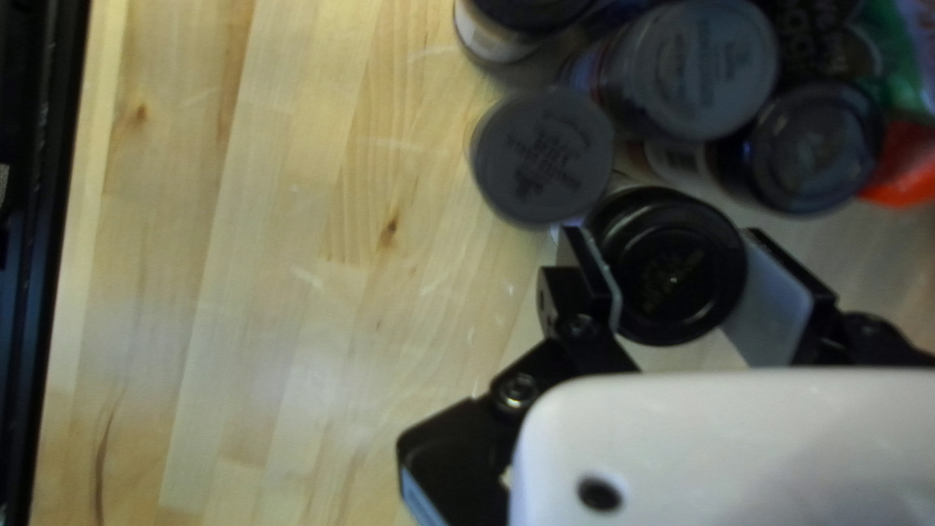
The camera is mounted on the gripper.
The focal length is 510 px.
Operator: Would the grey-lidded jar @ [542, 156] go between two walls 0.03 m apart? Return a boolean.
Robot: false
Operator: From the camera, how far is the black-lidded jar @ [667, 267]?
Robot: It's about 0.154 m away.
